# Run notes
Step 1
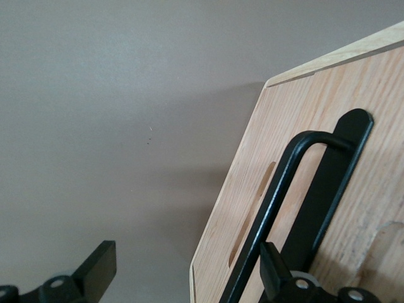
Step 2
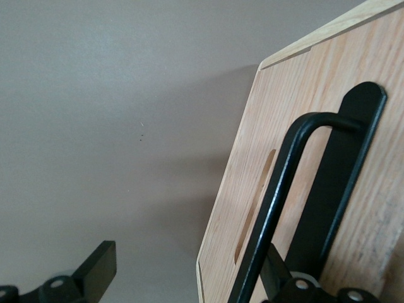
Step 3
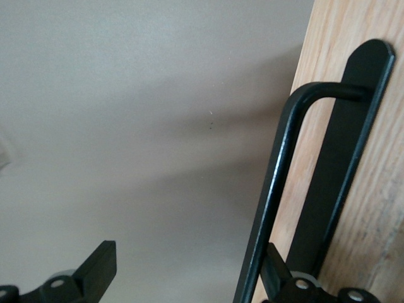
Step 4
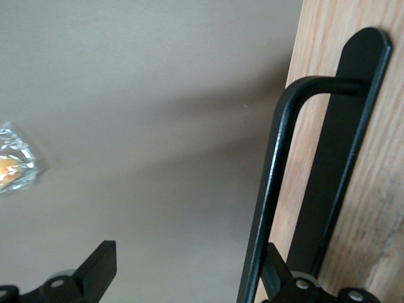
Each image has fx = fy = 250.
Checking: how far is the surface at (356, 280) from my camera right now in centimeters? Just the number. 12.0
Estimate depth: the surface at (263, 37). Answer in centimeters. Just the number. 32.5
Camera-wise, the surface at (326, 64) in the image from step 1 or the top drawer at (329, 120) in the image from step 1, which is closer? top drawer at (329, 120) in the image from step 1
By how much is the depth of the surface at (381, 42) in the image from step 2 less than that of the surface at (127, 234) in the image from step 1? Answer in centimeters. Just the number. 27.9
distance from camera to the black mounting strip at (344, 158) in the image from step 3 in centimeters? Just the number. 12.9
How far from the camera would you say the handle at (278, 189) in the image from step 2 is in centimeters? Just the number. 11.7
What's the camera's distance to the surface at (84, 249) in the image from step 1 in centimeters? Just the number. 40.0
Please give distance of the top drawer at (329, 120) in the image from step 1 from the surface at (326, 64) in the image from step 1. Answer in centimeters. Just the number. 6.6
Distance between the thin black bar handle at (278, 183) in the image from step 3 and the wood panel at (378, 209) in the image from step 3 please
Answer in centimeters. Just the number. 4.7
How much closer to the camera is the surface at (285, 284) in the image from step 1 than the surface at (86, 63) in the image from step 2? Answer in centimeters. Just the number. 22.8
